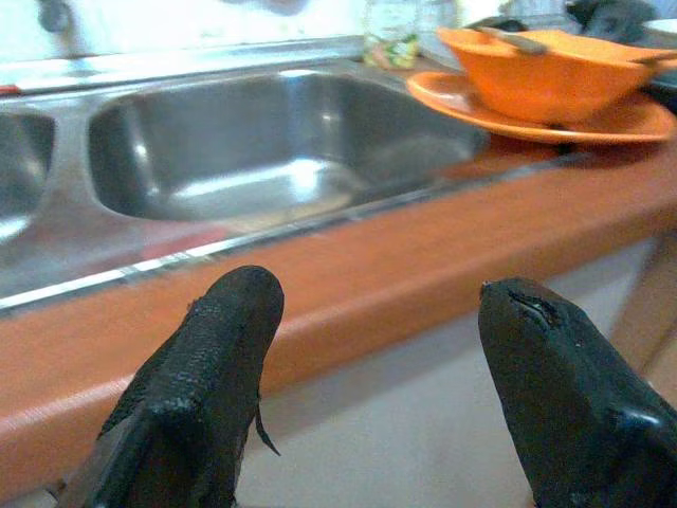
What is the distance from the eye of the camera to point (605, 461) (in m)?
0.06

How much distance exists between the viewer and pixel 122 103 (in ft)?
1.68

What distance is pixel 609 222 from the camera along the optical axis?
0.26 metres

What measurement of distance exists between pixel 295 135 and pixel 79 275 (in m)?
0.47

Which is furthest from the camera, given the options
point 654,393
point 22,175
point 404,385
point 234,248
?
point 22,175

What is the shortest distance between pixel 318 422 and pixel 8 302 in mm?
167

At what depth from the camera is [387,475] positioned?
1.107 feet

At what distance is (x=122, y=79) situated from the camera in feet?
1.84

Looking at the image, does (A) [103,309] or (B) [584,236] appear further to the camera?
(B) [584,236]

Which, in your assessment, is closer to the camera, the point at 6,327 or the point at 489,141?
the point at 6,327

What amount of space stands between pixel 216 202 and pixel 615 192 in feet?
1.53

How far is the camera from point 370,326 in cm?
19.9

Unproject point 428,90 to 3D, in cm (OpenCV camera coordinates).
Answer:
(8.2, -15.5, 40.2)

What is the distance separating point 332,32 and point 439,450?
63.1 centimetres

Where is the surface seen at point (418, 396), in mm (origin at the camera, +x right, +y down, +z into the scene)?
(52, 97, 292)

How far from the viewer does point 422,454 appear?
35.0 centimetres

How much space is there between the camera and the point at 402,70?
0.62 m

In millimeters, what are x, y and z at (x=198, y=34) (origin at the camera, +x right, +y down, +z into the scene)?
(-207, -318, 612)

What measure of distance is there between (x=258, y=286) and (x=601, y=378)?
0.214 feet

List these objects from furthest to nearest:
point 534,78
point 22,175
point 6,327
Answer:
point 22,175 → point 534,78 → point 6,327

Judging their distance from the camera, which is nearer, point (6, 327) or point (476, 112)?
point (6, 327)

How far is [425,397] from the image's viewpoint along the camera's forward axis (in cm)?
29.8

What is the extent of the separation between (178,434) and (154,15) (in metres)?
0.67
